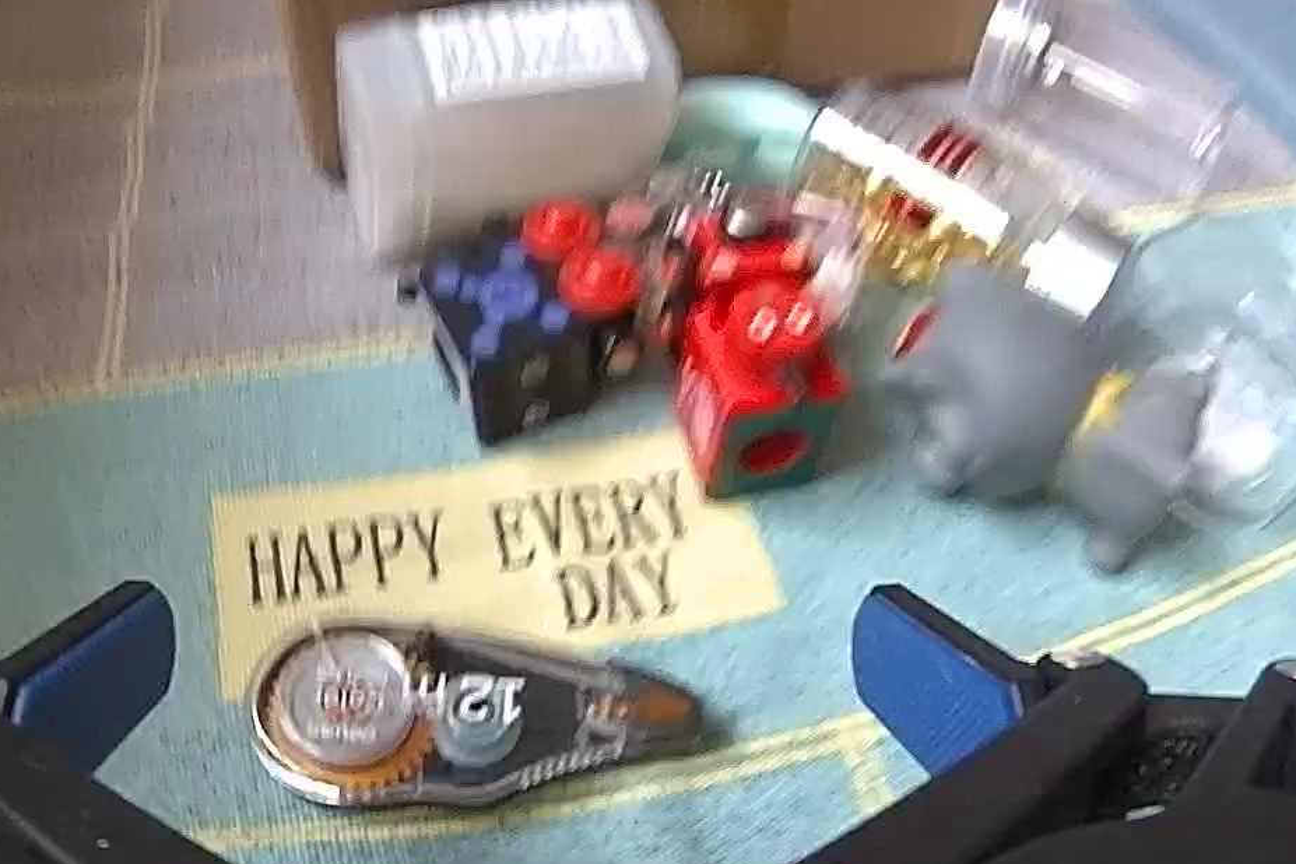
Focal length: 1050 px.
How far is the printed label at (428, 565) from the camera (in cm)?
23.2
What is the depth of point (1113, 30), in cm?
37.1
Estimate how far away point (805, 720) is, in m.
0.19
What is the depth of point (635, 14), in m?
0.26
